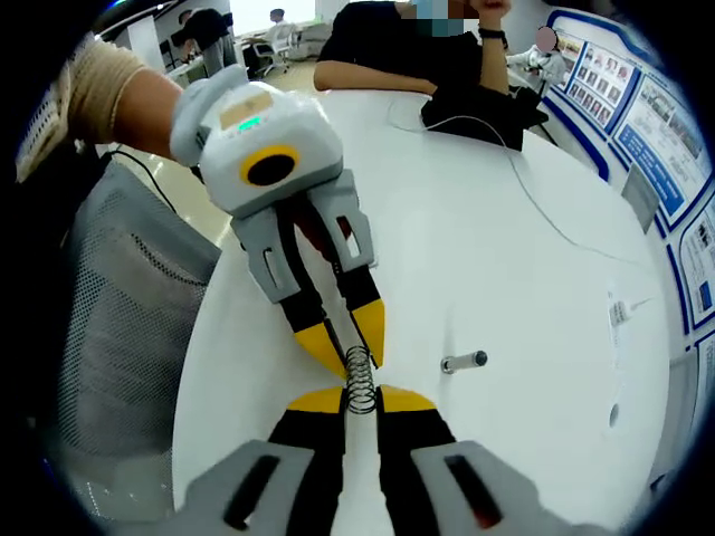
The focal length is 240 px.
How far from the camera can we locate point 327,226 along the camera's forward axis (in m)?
0.14

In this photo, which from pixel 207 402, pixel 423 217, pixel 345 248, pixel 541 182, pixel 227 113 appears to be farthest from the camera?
pixel 541 182

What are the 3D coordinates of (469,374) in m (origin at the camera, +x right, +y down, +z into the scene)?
(0.101, 0.093, 0.189)

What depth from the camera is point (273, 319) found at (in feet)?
0.67

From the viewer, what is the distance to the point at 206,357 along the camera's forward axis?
182mm

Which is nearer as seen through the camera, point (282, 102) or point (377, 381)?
point (282, 102)

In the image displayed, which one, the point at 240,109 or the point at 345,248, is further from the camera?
the point at 345,248

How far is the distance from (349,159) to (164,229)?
0.825 feet

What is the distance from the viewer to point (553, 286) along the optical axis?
23.4 centimetres

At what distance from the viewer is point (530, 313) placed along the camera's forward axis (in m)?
0.22

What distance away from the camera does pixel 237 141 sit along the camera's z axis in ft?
0.24

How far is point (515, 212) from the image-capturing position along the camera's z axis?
0.28m

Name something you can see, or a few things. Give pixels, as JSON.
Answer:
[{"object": "spring", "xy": [358, 376]}]

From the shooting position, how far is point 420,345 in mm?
200

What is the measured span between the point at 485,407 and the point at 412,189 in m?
0.26

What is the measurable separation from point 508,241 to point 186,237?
0.38m

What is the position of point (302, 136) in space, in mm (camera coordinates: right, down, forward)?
(-25, -59, 85)

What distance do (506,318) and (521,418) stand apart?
0.366ft
